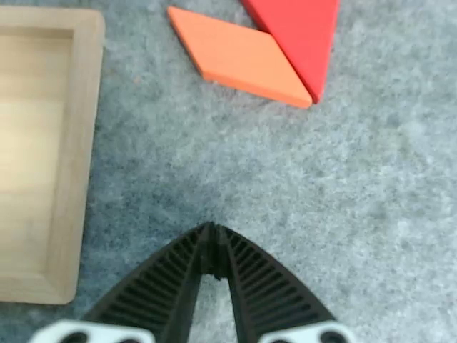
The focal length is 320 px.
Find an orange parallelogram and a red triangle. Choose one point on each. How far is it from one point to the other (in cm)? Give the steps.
Orange parallelogram: at (237, 56), depth ≈ 13.7 cm
Red triangle: at (302, 25), depth ≈ 14.1 cm
Offset in the image plane ≈ 3.2 cm
Depth offset = 14.1 - 13.7 = 0.4 cm
Straight-line distance = sqrt(offset in the image plane^2 + depth offset^2) = sqrt(3.2^2 + 0.4^2) = 3.2 cm
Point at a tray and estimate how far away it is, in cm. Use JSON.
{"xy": [51, 46], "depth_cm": 14.2}
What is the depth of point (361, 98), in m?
0.145
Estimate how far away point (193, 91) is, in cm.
14.4
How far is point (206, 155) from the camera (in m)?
0.140
